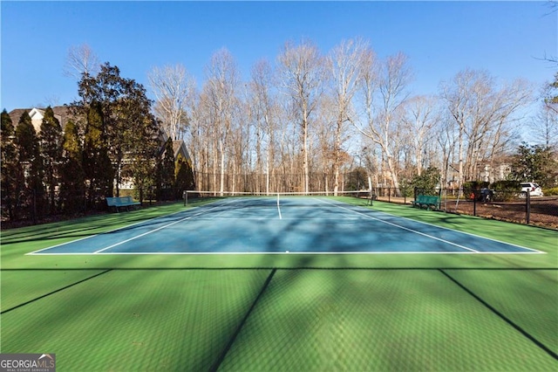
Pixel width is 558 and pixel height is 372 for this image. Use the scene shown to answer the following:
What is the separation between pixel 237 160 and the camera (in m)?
38.0

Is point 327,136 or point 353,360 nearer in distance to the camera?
point 353,360

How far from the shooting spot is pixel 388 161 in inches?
1131

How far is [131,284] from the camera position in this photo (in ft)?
12.7

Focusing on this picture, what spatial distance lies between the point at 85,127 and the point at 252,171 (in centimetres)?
2455

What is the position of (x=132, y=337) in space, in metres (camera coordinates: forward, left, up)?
(2.55, 1.42, -1.46)

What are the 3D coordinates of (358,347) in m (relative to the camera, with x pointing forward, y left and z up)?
(2.41, -0.73, -1.47)

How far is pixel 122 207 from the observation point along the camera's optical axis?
1487 cm

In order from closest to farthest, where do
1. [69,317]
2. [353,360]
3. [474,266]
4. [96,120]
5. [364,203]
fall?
1. [353,360]
2. [69,317]
3. [474,266]
4. [96,120]
5. [364,203]

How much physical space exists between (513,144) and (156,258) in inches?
2035

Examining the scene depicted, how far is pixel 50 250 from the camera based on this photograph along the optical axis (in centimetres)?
588

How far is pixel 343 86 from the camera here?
29.9 metres

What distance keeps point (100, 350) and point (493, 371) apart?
333 cm

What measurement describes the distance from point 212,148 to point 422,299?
36286mm

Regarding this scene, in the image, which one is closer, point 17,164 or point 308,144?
point 17,164

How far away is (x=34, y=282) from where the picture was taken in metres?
3.98

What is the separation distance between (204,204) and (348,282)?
16.2m

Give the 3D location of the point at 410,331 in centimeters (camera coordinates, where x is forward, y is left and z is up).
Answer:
(264, -131, -145)

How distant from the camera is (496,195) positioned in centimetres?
2045

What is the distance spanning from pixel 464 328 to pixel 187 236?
6494 millimetres

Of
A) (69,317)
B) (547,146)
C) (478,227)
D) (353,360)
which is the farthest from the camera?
(547,146)

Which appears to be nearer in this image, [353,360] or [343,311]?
[353,360]

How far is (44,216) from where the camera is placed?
11.2m
